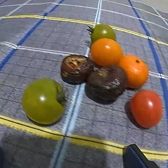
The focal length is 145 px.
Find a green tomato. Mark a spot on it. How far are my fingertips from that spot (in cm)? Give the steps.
Where the fingertips would meet: pixel (64, 143), depth ≈ 12.9 cm
Green tomato: pixel (43, 101), depth ≈ 10.7 cm
Forward = object depth − fingertip depth = 10.7 − 12.9 = -2.2 cm
Right of the fingertips ≈ -1.6 cm
Down from the fingertips ≈ -3.8 cm
Straight-line distance = √(forward² + right² + down²) = √((-2.2)² + (-1.6)² + (-3.8)²) = 4.7 cm
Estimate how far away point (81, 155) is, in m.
0.111
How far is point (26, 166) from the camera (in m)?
0.106
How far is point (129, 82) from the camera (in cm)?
13.8
